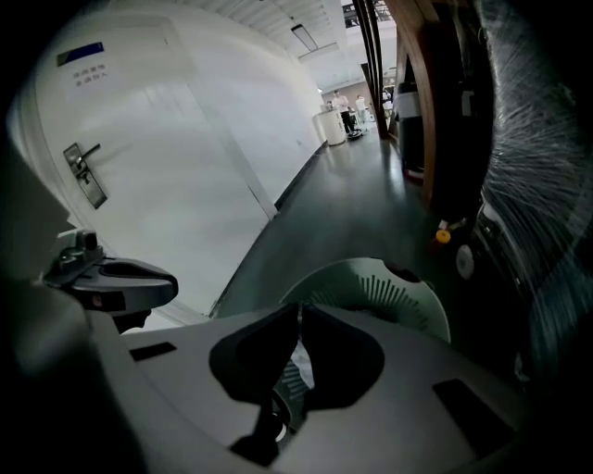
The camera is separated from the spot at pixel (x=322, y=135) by 2.939 m.
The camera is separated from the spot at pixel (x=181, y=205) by 0.600 m.
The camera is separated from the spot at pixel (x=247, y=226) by 1.013 m.
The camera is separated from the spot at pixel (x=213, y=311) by 0.723 m.
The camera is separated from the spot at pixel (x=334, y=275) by 0.329 m.
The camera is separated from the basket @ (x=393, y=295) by 0.300 m.
